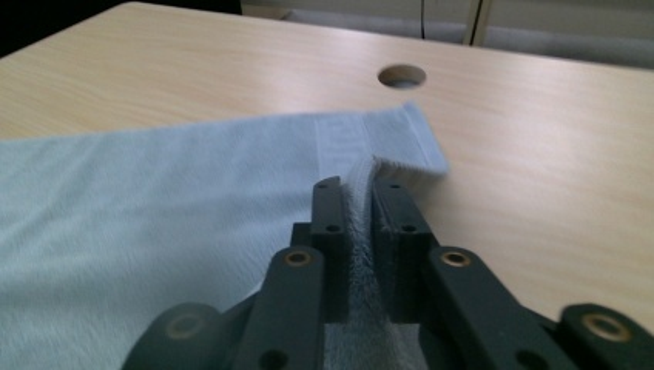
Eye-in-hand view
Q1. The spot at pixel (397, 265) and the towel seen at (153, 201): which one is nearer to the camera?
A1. It's the spot at pixel (397, 265).

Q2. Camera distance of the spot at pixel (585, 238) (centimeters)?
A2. The depth is 20.5 centimeters.

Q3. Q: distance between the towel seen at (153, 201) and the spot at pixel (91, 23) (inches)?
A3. It comes to 18.1 inches.

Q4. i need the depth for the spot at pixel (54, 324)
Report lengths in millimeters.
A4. It's about 200 millimeters away.

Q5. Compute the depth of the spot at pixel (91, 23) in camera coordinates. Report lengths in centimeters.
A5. That's 53.6 centimeters.

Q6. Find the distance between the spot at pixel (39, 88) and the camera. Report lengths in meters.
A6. The spot at pixel (39, 88) sits about 0.403 meters away.

